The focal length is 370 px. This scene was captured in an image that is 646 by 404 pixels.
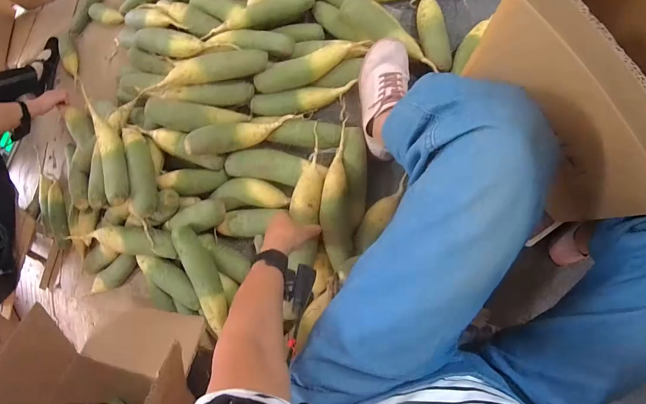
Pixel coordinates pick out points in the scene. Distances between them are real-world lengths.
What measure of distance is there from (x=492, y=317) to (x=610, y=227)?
1.130 feet

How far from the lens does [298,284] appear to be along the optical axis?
50.4cm

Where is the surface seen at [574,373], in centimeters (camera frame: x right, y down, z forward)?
(26.8, 18.5, 29.2)

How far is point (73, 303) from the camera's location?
83.3 cm

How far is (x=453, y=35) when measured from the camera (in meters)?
0.72

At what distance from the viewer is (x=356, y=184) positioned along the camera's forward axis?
2.159 feet

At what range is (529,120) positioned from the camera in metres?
0.25

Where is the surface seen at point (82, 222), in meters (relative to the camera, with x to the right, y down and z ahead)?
(-0.602, 0.040, 0.761)

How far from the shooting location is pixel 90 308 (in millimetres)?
827

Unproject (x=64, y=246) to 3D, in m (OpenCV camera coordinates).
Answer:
(-0.751, 0.113, 0.849)

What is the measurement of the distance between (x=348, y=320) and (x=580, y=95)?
343 millimetres

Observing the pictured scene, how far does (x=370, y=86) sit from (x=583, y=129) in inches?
15.66

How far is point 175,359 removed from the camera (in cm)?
48.5

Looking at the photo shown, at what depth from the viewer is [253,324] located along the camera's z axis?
36.0 centimetres

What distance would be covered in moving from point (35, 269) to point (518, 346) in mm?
1253

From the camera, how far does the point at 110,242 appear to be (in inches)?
26.50
